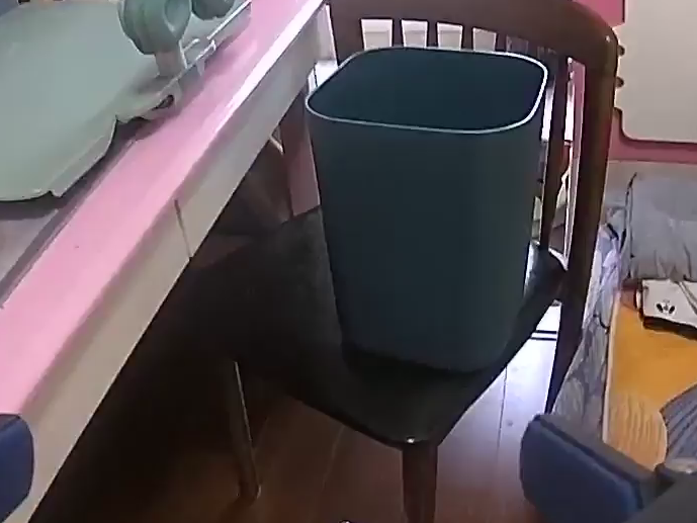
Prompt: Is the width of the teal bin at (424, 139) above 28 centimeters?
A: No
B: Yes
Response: A

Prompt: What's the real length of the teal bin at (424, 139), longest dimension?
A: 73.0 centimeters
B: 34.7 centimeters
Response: B

